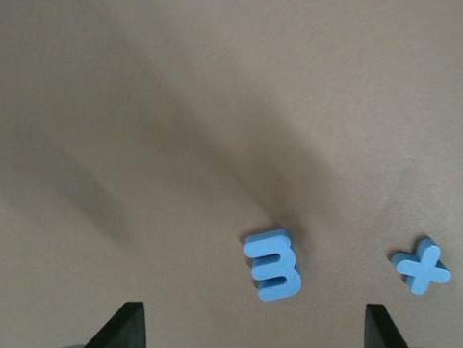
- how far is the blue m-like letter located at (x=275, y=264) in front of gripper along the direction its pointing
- It's 3.0 cm.
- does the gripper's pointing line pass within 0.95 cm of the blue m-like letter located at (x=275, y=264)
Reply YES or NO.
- NO.
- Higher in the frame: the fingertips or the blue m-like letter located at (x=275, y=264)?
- The blue m-like letter located at (x=275, y=264) is higher in the frame.
